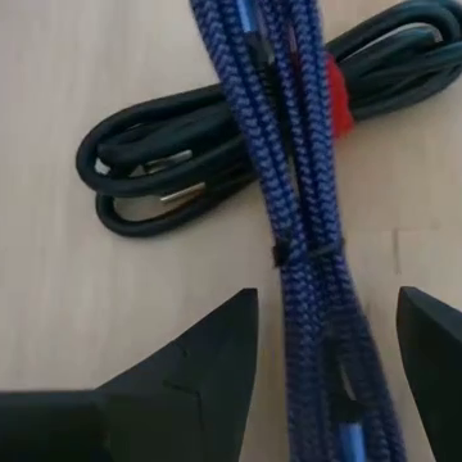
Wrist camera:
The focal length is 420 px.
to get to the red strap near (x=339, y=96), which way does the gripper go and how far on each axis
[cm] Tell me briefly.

0.3 centimeters right, 5.0 centimeters up and 2.6 centimeters forward in the gripper frame.

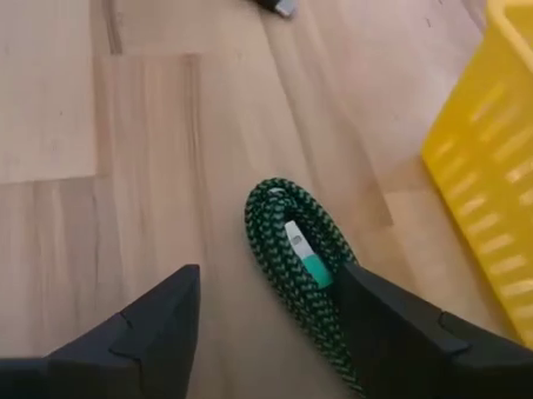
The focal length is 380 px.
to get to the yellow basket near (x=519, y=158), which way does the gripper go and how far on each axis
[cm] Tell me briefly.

6.4 centimeters right, 3.4 centimeters up and 0.3 centimeters forward in the gripper frame.

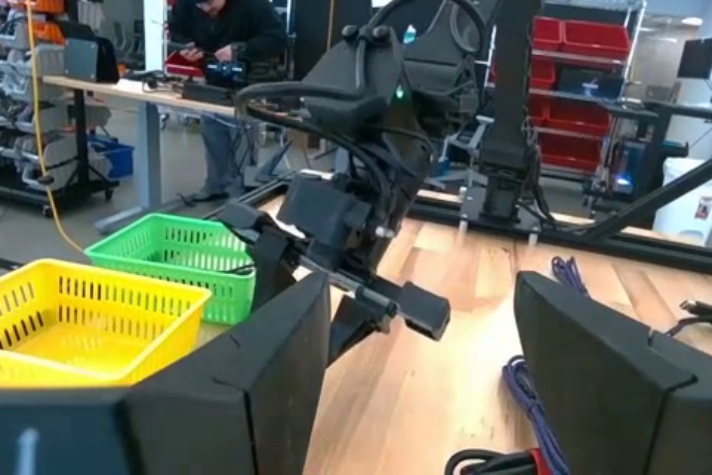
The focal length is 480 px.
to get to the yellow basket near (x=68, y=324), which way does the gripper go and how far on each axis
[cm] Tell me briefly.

27.0 centimeters left, 16.5 centimeters down and 23.9 centimeters forward in the gripper frame.

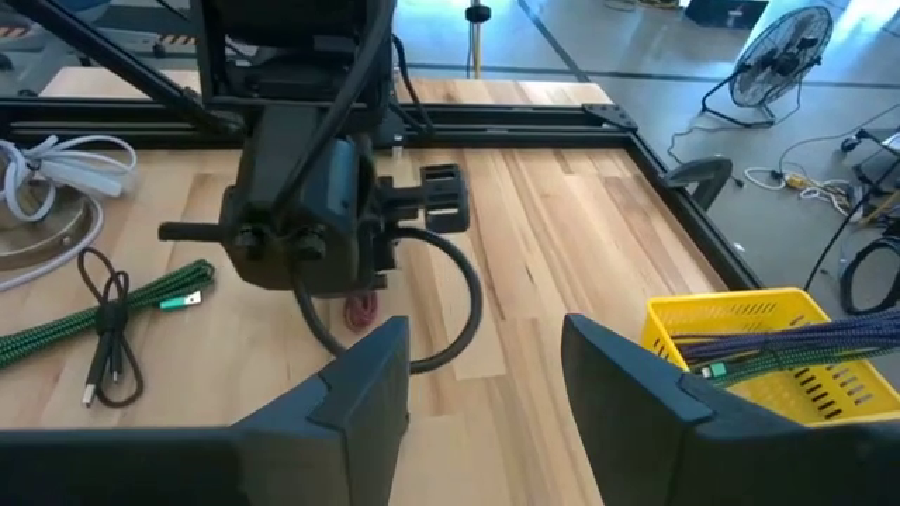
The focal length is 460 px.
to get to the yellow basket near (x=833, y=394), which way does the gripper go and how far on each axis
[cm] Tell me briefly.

29.4 centimeters right, 17.2 centimeters down and 19.9 centimeters forward in the gripper frame.

